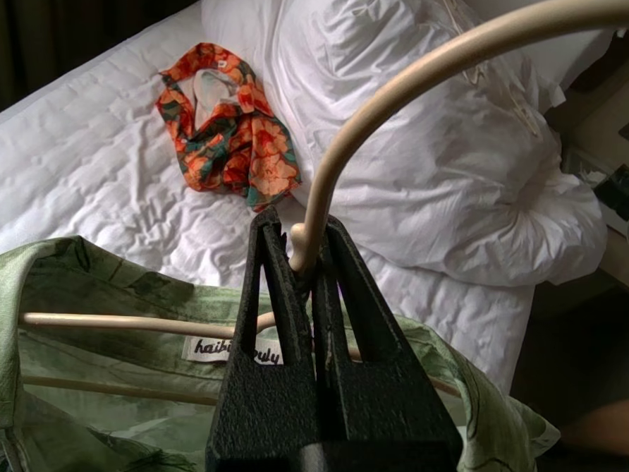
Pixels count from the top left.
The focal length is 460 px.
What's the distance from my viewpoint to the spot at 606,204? 64.1 inches.
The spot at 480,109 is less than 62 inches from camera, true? Yes.
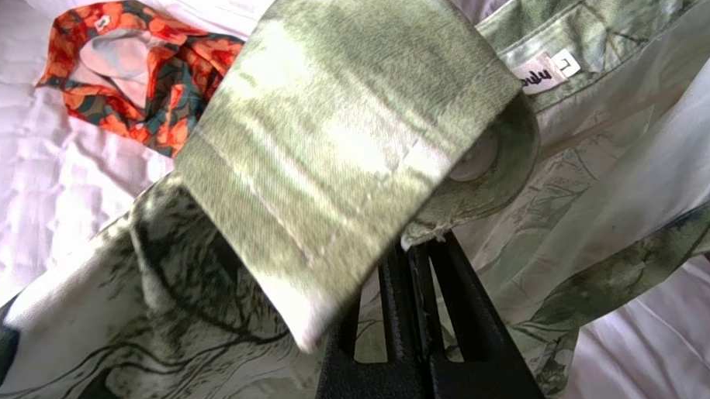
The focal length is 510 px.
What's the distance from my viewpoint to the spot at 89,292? 3.8 inches.
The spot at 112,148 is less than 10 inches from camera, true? No.
